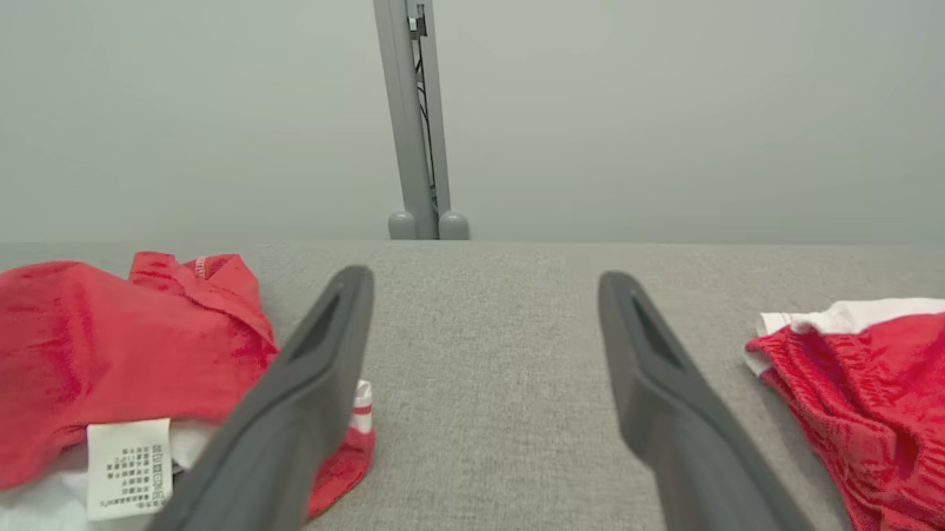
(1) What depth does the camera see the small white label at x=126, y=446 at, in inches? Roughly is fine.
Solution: About 7in.
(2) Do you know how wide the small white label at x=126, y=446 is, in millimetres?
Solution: Looks like 27mm.
